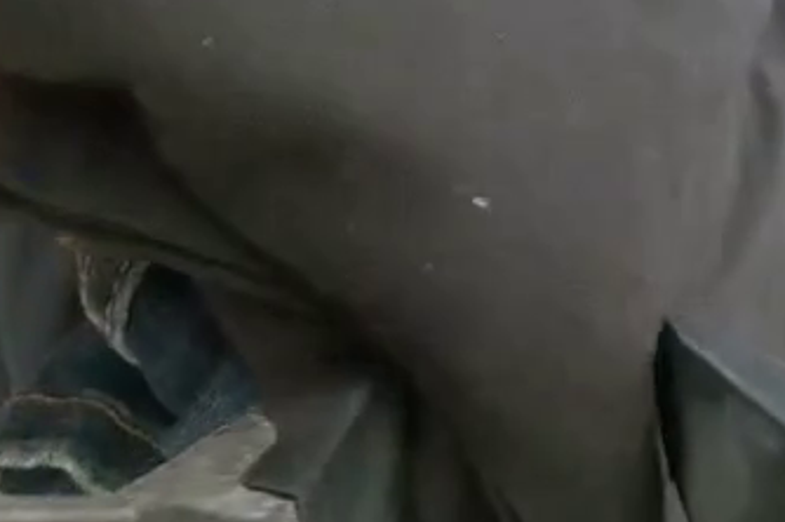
> Find a black cloth and give the pixel. Answer "can't see it" if you can't see it.
x=410, y=95
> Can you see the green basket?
nope
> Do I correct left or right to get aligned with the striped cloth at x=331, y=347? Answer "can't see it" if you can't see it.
can't see it
